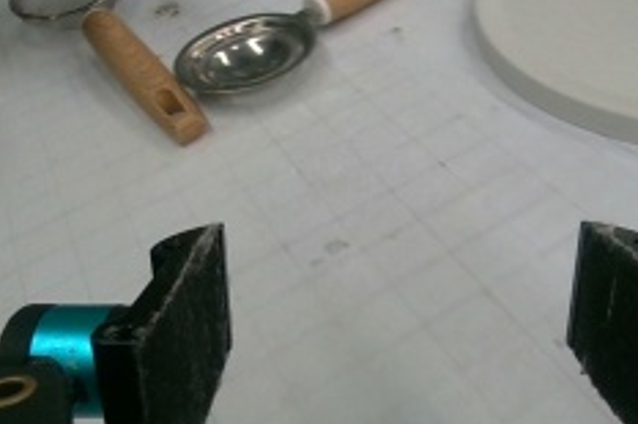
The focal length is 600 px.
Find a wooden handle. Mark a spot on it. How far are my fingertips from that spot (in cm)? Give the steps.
Where the fingertips would meet: at (387, 276), depth ~ 11.2 cm
Wooden handle: at (149, 80), depth ~ 28.5 cm
Forward = object depth - fingertip depth = 28.5 - 11.2 = 17.3 cm
Right of the fingertips ~ -10.0 cm
Down from the fingertips ~ -8.4 cm
Total distance = sqrt(forward**2 + right**2 + down**2) = sqrt(17.3**2 + (-10.0)**2 + (-8.4)**2) = 21.7 cm
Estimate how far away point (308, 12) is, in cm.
31.2
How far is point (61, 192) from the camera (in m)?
0.27
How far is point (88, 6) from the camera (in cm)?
38.3
